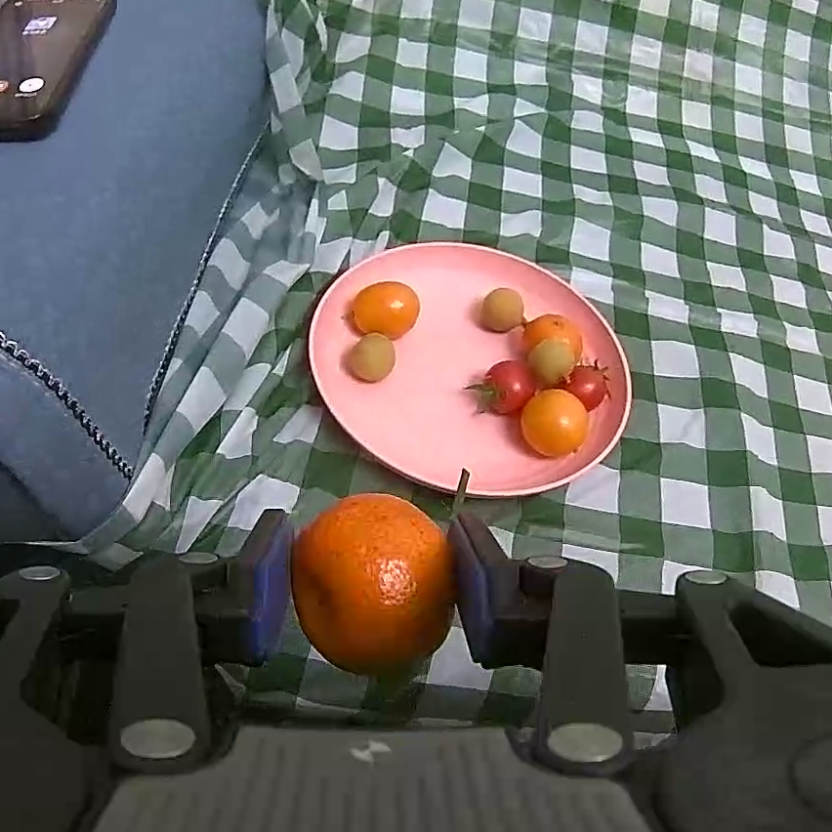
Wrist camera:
**So the gripper opens to 9 centimeters. Is the pink plate at (x=419, y=420) too wide for it?
Options: Yes | No**
Yes

**Which way must the green checked cloth at (x=636, y=5) move to reach the phone at (x=12, y=84), left or right?
Options: left | right**
left

**In this photo, with respect to the pink plate at (x=419, y=420), does the phone at (x=12, y=84) appear left or right?
Options: left | right**
left

**Consider the pink plate at (x=419, y=420). Is the blue cushion at (x=6, y=389) to its right or its left in the image?
Options: right | left**
left

